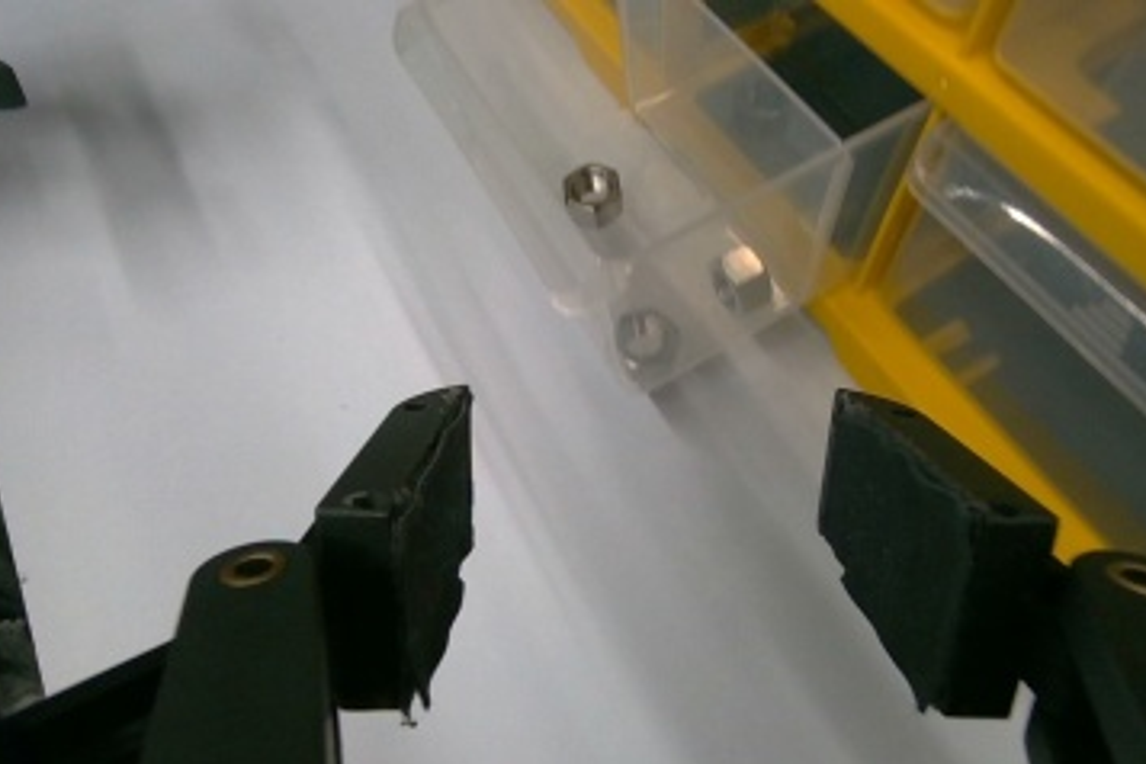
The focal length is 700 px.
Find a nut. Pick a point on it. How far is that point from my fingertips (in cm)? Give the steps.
Where the fingertips would meet: pixel (635, 425), depth ≈ 11.2 cm
Nut: pixel (592, 194), depth ≈ 25.7 cm
Ahead = object depth - fingertip depth = 25.7 - 11.2 = 14.5 cm
Right of the fingertips ≈ -0.4 cm
Down from the fingertips ≈ -7.7 cm
Distance = sqrt(ahead^2 + right^2 + down^2) = sqrt(14.5^2 + (-0.4)^2 + (-7.7)^2) = 16.4 cm
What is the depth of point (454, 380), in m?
0.270
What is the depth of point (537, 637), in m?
0.227
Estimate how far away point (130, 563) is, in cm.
25.6
